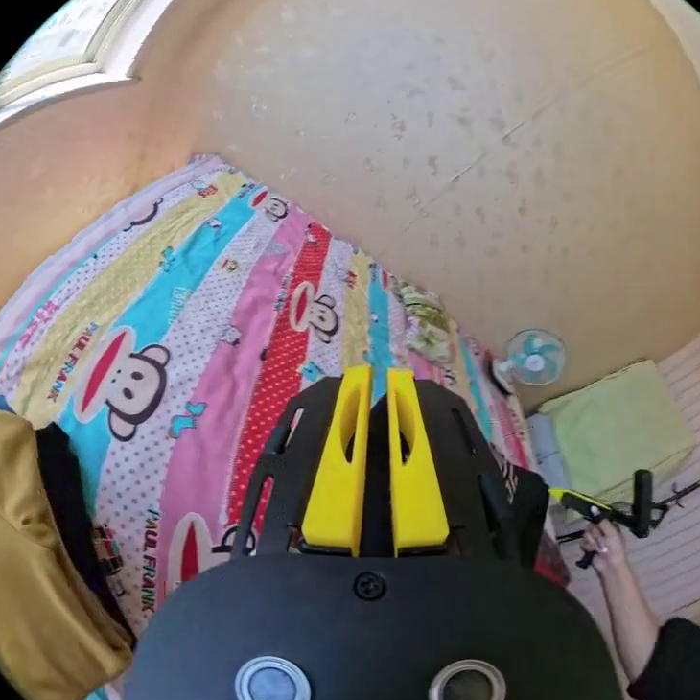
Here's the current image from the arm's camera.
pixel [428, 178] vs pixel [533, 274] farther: pixel [533, 274]
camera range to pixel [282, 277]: 84 cm
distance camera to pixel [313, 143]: 94 cm
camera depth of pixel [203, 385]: 52 cm
